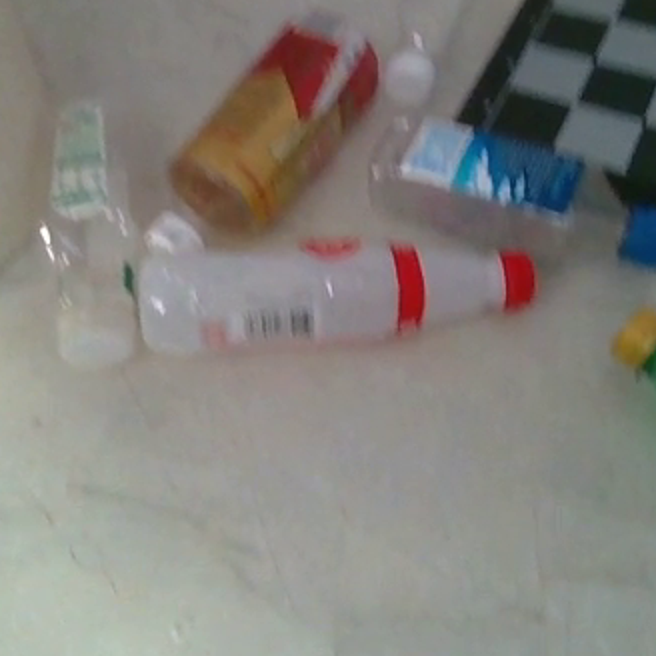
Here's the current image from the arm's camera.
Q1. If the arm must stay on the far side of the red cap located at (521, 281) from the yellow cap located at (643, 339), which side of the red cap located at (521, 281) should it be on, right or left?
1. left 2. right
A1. 1

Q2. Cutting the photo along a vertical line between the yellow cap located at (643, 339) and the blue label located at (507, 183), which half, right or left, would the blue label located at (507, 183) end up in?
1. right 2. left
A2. 2

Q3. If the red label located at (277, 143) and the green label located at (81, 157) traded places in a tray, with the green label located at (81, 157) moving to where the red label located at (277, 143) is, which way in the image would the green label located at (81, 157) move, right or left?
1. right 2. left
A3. 1

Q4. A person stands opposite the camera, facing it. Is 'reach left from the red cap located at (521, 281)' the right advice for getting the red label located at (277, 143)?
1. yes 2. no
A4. 2

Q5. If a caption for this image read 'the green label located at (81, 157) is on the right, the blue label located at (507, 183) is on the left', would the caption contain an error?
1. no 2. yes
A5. 2

